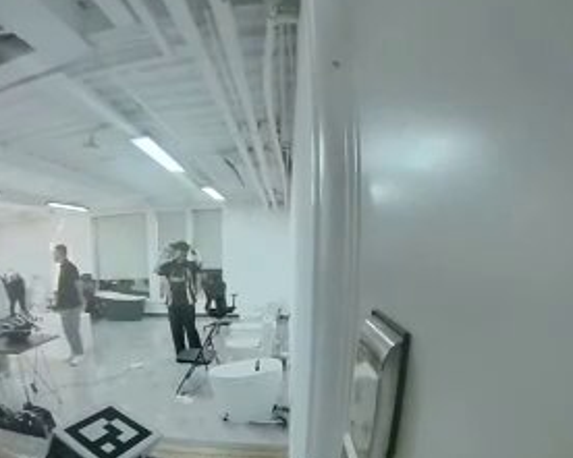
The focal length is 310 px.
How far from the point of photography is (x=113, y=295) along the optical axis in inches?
156.44

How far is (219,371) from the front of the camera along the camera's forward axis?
2.52m

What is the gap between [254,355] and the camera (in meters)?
3.38

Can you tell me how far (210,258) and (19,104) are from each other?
9.610 feet

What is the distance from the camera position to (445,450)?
10.0 cm

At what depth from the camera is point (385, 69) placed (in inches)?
8.32

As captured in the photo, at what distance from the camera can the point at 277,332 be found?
3.57 m

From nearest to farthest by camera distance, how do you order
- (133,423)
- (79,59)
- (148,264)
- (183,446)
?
(133,423), (79,59), (183,446), (148,264)

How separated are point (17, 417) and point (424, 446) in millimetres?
2757

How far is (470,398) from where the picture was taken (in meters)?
0.09

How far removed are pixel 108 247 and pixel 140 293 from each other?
2.618ft

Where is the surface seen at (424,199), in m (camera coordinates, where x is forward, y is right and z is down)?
(0.152, 0.067, -0.016)

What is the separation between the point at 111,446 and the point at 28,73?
2289 millimetres

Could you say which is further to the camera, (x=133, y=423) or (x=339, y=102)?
(x=339, y=102)

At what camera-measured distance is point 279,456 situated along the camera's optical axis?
5.766 ft

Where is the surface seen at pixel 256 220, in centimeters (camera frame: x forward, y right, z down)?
(452.4, -42.6, -12.5)

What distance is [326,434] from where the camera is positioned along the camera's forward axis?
0.31 metres

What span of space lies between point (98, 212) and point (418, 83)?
4729mm

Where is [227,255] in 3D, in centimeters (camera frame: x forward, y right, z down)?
(438.8, -83.4, 36.8)

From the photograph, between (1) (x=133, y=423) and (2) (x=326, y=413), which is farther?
(2) (x=326, y=413)

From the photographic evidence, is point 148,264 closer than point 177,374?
No

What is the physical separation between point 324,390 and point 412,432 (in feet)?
0.69

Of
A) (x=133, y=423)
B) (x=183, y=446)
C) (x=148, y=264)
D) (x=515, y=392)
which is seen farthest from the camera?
(x=148, y=264)
